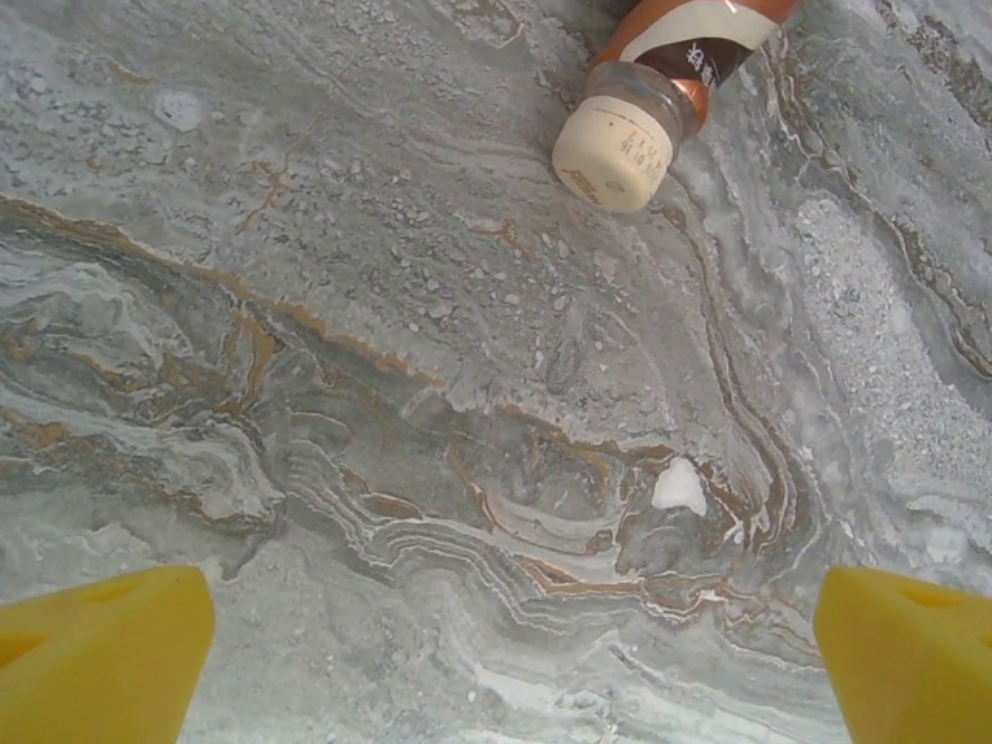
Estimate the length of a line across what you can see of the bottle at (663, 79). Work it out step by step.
Real span ≈ 3.4 cm
Edges: (611, 39), (706, 112)
Apparent span = √((706 − 611)² + (112 − 39)²) = 120 px
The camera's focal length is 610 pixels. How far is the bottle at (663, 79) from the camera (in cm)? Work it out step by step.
Depth = focal length × real span ÷ apparent span = 610 × 3.4 ÷ 120 = 17.3 cm
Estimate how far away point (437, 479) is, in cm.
16.8
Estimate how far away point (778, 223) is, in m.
0.22
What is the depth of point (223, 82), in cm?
15.6
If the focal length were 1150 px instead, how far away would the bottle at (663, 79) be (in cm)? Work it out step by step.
Depth = focal length × real span ÷ apparent span = 1150 × 3.4 ÷ 120 = 32.6 cm
